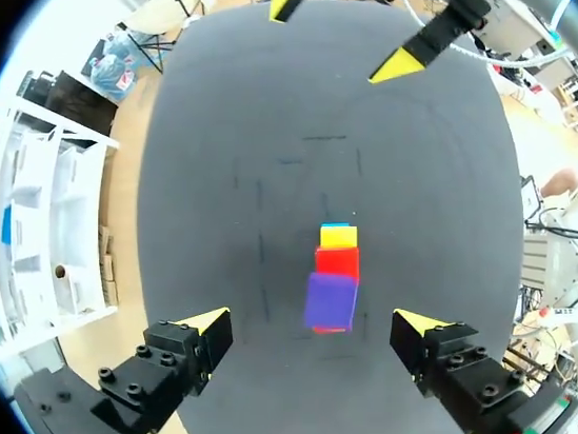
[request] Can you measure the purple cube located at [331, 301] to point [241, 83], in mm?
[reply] 329 mm
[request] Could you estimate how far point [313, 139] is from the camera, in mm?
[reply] 283 mm
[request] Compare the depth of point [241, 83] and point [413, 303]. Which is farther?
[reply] point [241, 83]
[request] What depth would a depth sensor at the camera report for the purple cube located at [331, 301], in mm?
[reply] 152 mm
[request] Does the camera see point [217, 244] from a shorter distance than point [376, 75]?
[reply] nope
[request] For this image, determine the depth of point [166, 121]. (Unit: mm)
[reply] 310 mm
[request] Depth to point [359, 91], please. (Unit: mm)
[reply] 281 mm
